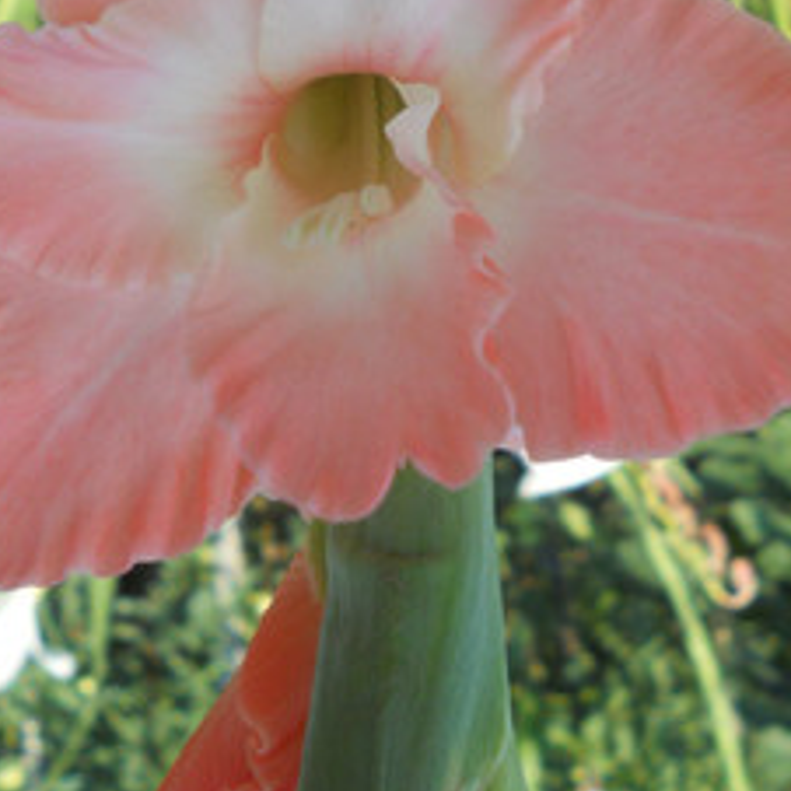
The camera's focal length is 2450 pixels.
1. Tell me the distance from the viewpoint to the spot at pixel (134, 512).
Approximately 27.9 cm.
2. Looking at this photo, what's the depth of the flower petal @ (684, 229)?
Approximately 27.7 cm.
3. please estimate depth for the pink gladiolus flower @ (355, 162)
Approximately 29.2 cm.
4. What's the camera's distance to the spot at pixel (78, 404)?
Approximately 28.0 cm.
